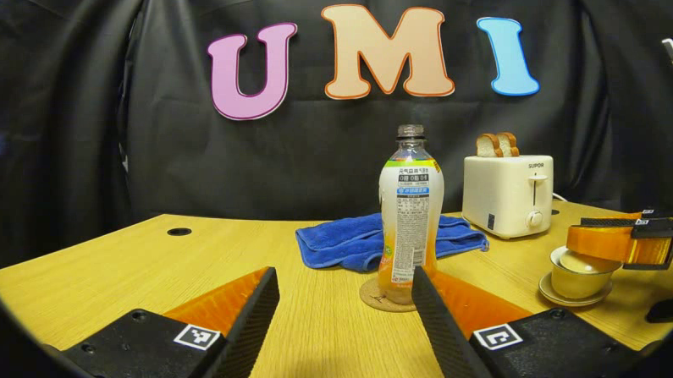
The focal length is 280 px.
Estimate depth: the spot at <344, 132>. Measure in centimetres. Tell me briefly. Approximately 64.9 centimetres.
The spot at <316, 322> and the round coaster at <375, 298>: which of them is farther from the lens? Answer in a sentence. The round coaster at <375, 298> is more distant.
Relative to the camera, is the spot at <157, 248> nearer than the spot at <212, 140>? True or false? true
how far is the round coaster at <375, 298> from the spot at <157, 248> in real life
Measure in centimetres. Tell me briefly. Roughly 38.6 centimetres.
Determine whether the spot at <264, 172> is located at a distance greater than 30 centimetres from the camera. True or false? true
How far from the camera would you say the spot at <359, 35> is in centimetres? Tell me briefly. Around 59.0 centimetres.
Camera distance of the spot at <303, 114> in centimetres? Answer in a sentence. It's roughly 64.7 centimetres from the lens.
Please determine how far apart the spot at <359, 35> and the spot at <344, 132> are. Measure in centimetres. Answer in a sentence. It comes to 29.8 centimetres.
